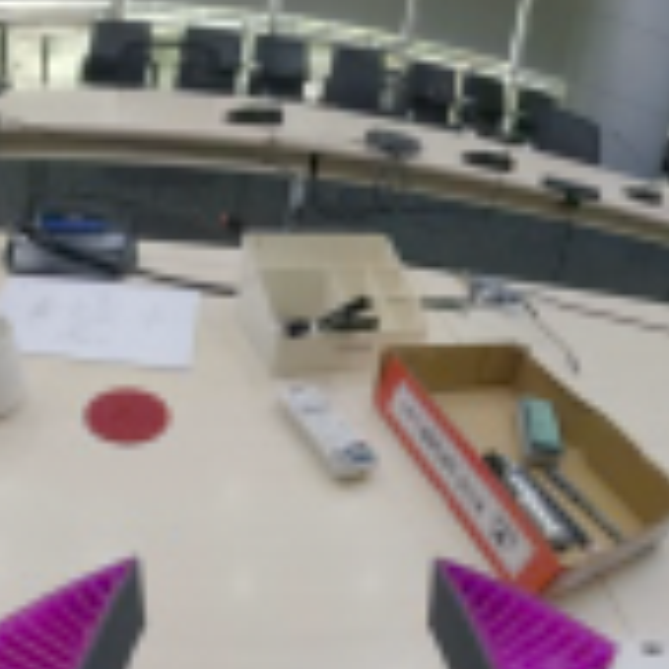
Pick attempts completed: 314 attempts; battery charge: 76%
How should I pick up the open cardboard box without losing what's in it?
Hold it by opposite sides and keep it level so nothing slides out.

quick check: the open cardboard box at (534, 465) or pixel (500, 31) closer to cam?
The open cardboard box at (534, 465).

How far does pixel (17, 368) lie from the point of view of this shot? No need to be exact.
~0.6 m.

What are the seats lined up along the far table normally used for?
Sitting on

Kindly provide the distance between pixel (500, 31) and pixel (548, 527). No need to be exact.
~6.4 m.

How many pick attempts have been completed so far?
So far, 314 attempts have been completed.

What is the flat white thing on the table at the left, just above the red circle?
A sheet of paper

